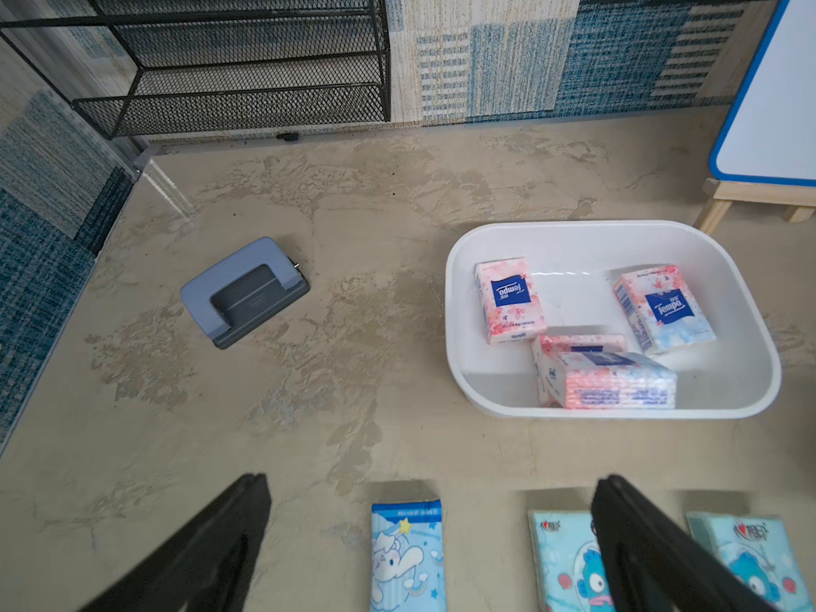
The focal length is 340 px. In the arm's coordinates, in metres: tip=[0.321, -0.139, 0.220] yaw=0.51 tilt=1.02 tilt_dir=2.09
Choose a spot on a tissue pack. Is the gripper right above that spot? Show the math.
Tissue pack: pixel (668, 322)
Going straight down, the gripper lands at: (439, 510)
Error right in the image ≈ 0.203 m
Error up in the image ≈ 0.131 m
Image right, in the arm's axes = (cos(yaw), sin(yaw)) = (cos(0.51), sin(0.51)) = (0.873, 0.488)
Image up, in the arm's axes = (-sin(yaw), cos(yaw)) = (-0.488, 0.873)
Move = error right * image right + error up * image up = 0.203 * (0.873, 0.488) + 0.131 * (-0.488, 0.873) = (0.113, 0.213) m
Target = tip + move = (0.321, -0.139) + (0.113, 0.213) = (0.434, 0.074) m
Distance to move = sqrt(0.113^2 + 0.213^2) = 0.241 m
Lined up (within 0.02 m)? 0.241 >= 0.02, so no
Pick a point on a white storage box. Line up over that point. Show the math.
White storage box: pixel (580, 253)
Going straight down, the gripper lands at: (439, 510)
Error right in the image ≈ 0.141 m
Error up in the image ≈ 0.201 m
Image right, in the arm's axes = (cos(yaw), sin(yaw)) = (cos(0.51), sin(0.51)) = (0.873, 0.488)
Image up, in the arm's axes = (-sin(yaw), cos(yaw)) = (-0.488, 0.873)
Move = error right * image right + error up * image up = 0.141 * (0.873, 0.488) + 0.201 * (-0.488, 0.873) = (0.025, 0.244) m
Target = tip + move = (0.321, -0.139) + (0.025, 0.244) = (0.346, 0.105) m
Distance to move = sqrt(0.025^2 + 0.244^2) = 0.245 m
Lined up already (within 0.02 m)? 0.245 >= 0.02, so no
